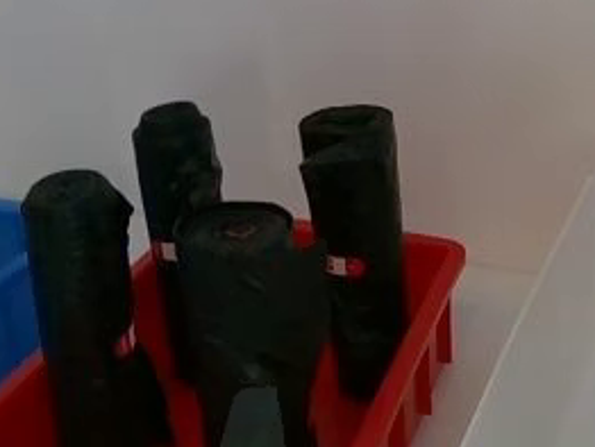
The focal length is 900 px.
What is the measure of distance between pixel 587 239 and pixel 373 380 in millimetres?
137

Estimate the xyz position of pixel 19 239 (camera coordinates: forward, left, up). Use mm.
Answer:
(601, 172, -8)

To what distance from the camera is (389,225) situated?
1.491ft

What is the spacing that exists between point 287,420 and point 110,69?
15.21 inches

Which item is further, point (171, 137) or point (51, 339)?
point (171, 137)

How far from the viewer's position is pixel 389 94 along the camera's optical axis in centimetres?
59.2

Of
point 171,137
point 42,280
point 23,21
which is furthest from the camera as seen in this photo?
point 23,21

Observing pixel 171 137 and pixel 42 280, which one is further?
pixel 171 137

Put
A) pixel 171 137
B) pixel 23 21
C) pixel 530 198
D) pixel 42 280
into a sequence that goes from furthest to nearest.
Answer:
pixel 23 21
pixel 530 198
pixel 171 137
pixel 42 280

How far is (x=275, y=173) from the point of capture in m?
0.664

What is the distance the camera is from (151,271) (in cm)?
51.9

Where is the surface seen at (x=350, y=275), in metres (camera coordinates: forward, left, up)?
(0.462, -0.028, -0.026)

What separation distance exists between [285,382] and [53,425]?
0.480ft

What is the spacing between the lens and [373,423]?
0.388 meters

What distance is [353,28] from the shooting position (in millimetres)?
580

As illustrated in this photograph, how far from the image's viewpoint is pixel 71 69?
693 mm

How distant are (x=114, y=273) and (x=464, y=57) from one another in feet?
0.887

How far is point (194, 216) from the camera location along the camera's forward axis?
1.203ft

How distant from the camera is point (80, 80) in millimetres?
695

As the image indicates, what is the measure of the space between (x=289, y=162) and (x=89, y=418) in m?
0.277

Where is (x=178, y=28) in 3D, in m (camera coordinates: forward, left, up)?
(0.636, 0.082, 0.137)

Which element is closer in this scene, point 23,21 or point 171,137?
point 171,137

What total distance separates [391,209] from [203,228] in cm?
12.6
